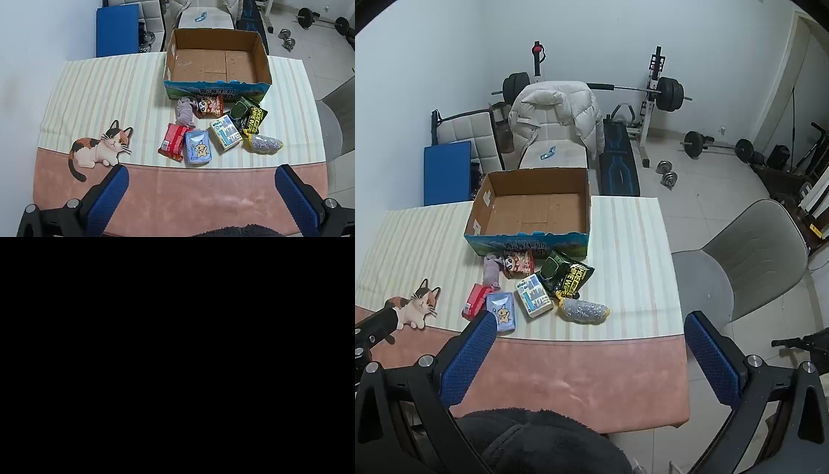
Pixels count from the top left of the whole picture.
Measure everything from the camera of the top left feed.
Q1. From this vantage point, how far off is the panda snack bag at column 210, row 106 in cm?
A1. Approximately 57.3 centimeters.

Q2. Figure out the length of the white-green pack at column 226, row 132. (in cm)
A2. Approximately 9.5 centimeters.

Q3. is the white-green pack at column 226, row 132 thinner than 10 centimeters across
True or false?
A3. True.

